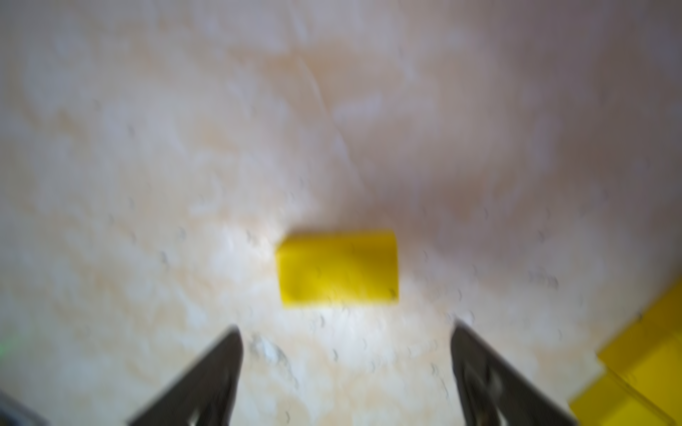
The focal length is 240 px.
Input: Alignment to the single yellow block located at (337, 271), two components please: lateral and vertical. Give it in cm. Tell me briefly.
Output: 0.2 cm left and 1.0 cm up in the tool frame.
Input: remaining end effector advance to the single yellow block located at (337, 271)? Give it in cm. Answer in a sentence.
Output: I'd say 3.2 cm.
